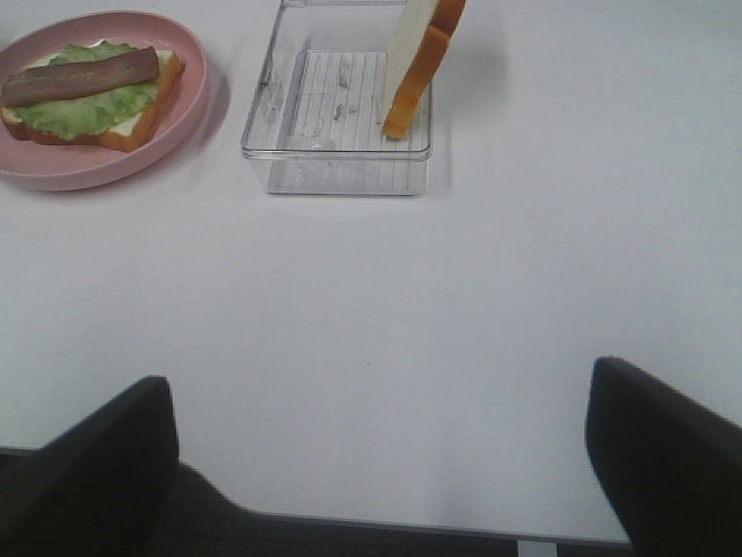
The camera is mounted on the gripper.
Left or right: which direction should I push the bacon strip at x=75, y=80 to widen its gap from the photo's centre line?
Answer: left
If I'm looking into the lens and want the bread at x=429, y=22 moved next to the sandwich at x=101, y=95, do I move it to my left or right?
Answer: right
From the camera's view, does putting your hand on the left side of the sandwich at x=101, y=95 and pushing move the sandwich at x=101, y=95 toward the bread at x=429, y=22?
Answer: yes
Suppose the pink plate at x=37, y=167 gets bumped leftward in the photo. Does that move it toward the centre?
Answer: no
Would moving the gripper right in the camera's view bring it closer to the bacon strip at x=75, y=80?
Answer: no
